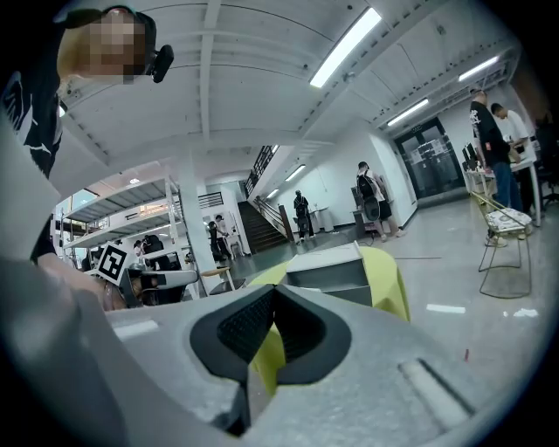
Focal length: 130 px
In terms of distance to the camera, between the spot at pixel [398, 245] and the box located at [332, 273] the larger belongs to the spot at pixel [398, 245].
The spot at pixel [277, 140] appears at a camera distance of 2.56 meters.
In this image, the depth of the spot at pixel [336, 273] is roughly 0.37 meters.
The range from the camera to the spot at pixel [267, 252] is 3.65 meters.
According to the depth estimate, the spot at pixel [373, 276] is 0.31 meters from the camera.
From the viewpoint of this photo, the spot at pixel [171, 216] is 1.22 meters away.
